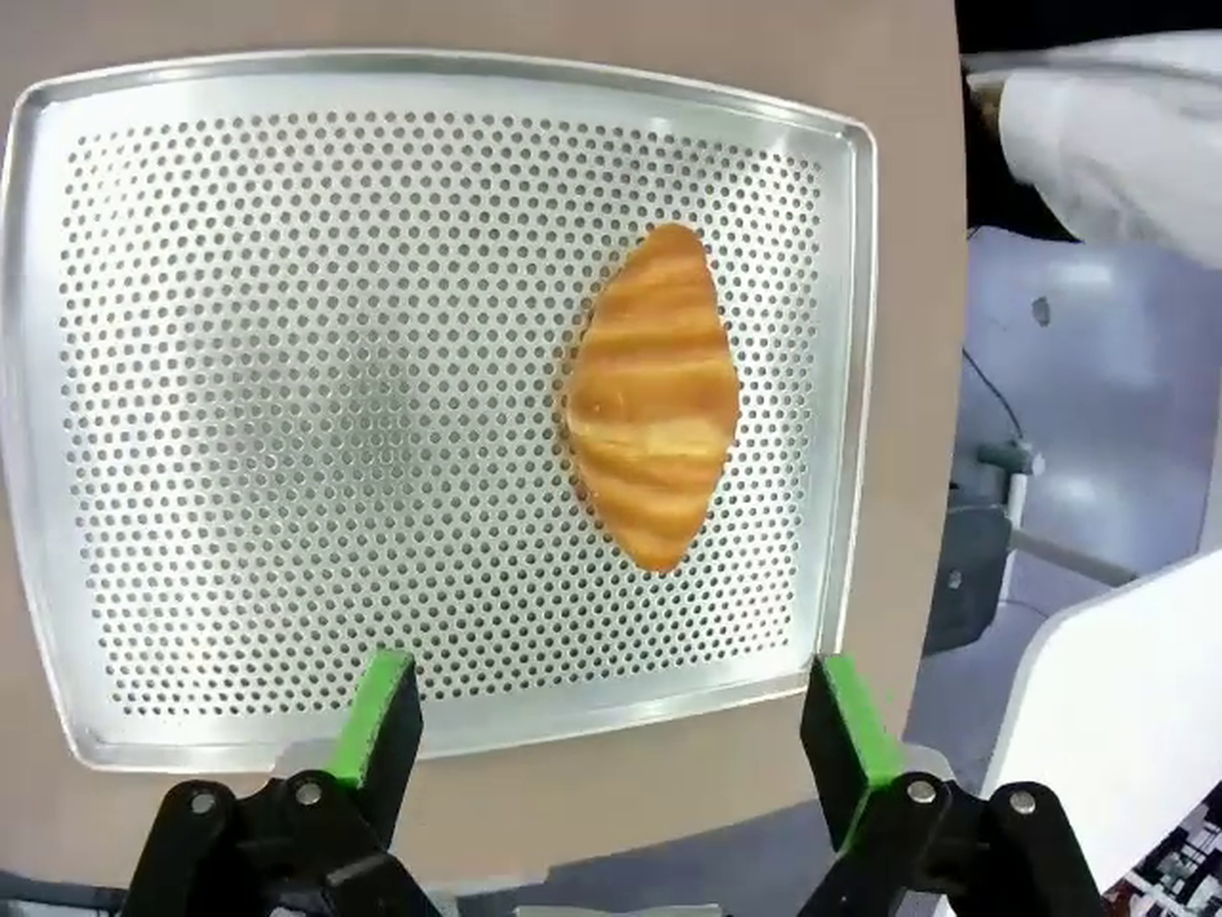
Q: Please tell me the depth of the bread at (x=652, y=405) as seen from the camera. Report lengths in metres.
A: 0.260m or so.
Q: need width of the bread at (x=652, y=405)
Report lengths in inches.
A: Just about 2.7in.
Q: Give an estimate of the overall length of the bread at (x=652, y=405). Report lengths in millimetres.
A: 120mm or so.
